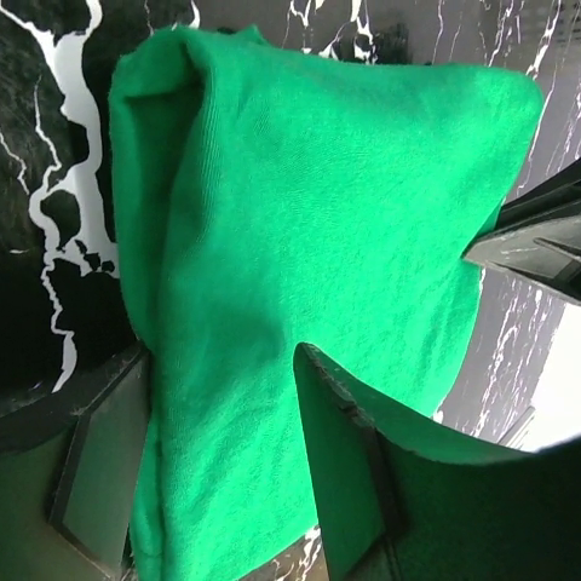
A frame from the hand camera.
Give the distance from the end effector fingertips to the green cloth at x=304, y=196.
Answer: The green cloth at x=304, y=196 is located 5.7 centimetres from the end effector's fingertips.
